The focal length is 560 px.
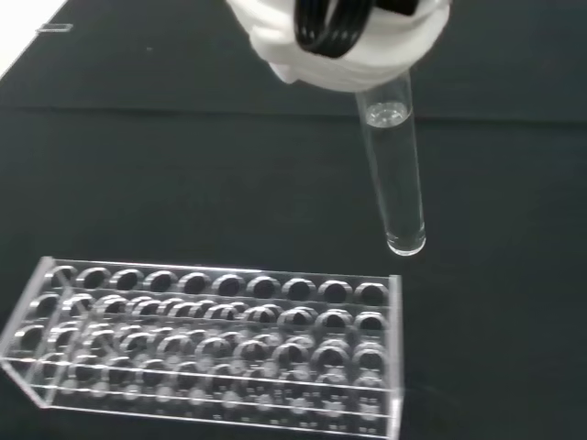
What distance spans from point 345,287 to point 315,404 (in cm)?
10.2

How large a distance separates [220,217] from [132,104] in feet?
0.721

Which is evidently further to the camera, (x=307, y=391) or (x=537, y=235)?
(x=537, y=235)

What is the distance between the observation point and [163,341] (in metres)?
0.426

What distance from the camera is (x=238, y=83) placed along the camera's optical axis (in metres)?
0.667

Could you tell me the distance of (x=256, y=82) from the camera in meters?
0.666

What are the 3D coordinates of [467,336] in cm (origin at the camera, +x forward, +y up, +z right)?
(41.9, -8.7, 12.7)

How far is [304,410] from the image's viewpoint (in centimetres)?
38.5

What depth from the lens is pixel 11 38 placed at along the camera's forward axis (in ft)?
2.510

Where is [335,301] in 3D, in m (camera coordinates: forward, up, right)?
(0.444, -0.064, 0.031)

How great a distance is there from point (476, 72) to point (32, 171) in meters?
0.498

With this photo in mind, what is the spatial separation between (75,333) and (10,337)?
0.052 m

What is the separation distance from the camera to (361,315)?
0.433 metres

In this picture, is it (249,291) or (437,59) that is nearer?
(249,291)

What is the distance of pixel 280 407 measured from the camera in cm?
38.7

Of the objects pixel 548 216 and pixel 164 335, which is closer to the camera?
pixel 164 335

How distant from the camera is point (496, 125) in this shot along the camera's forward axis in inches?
23.16

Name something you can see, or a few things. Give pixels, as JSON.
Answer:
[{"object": "tube", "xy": [395, 174]}]
